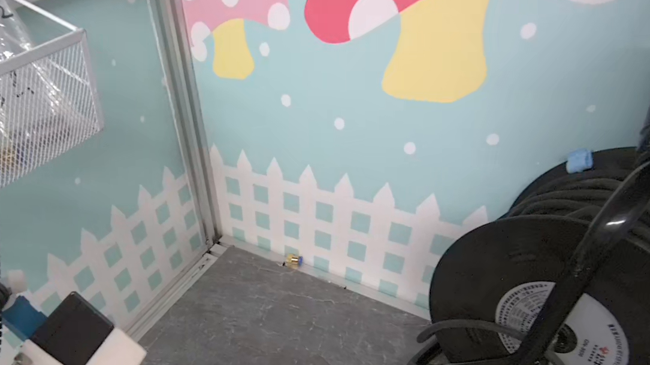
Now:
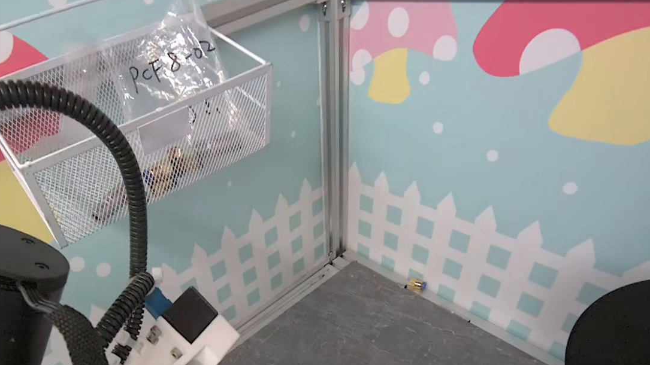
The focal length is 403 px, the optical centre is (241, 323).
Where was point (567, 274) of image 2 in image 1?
[419, 229]
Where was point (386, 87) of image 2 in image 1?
[229, 62]
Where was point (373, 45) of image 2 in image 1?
[209, 17]
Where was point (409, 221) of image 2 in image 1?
[276, 198]
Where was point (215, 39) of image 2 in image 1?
[12, 4]
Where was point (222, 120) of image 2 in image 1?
[42, 103]
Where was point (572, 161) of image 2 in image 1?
[407, 121]
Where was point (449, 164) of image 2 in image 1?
[302, 137]
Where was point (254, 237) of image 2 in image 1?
[120, 236]
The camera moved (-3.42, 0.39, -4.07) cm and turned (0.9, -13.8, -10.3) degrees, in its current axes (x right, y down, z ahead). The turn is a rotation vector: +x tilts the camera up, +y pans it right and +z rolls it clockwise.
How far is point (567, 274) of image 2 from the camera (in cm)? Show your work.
In image 1: (419, 229)
Lens distortion: small
With the camera's turn undone = (419, 229) rotated by (-0.9, 13.8, 10.3) degrees = (567, 269)
Parallax in y = 269 - 274 = -5 px, too small to triangulate
Depth: about 52.9 cm
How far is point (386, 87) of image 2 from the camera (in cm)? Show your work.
In image 1: (229, 62)
Lens distortion: small, but non-square pixels can throw off triangulation
Depth: about 60.7 cm
